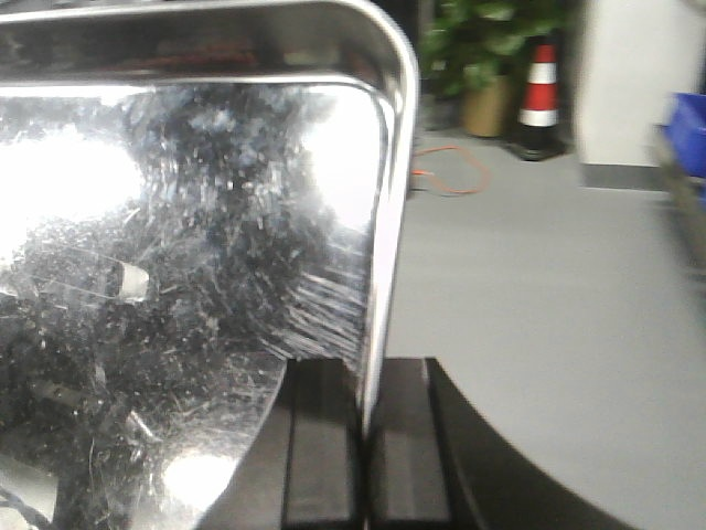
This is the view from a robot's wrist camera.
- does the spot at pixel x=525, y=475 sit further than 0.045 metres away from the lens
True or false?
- True.
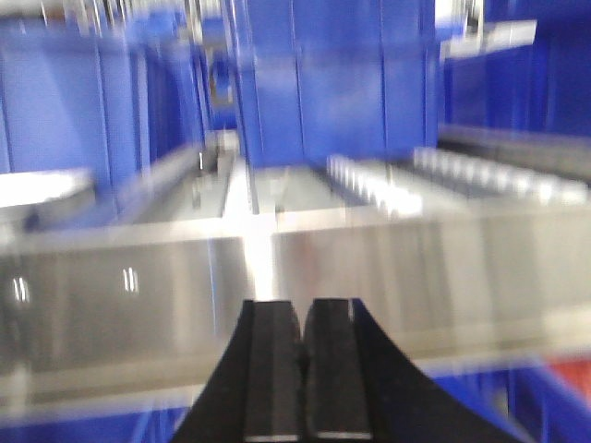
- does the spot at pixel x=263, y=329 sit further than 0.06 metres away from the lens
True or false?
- True.
